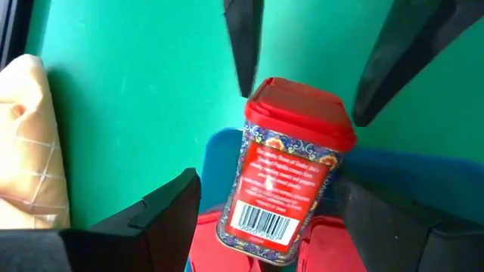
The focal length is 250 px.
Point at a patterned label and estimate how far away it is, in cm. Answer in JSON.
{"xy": [281, 180], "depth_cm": 10.1}
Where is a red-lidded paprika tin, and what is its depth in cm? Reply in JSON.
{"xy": [298, 137], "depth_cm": 9.4}
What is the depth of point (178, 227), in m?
0.078
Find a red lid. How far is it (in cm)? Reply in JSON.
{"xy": [293, 109], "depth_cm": 9.9}
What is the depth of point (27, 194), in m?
0.245
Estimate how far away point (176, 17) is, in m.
0.270
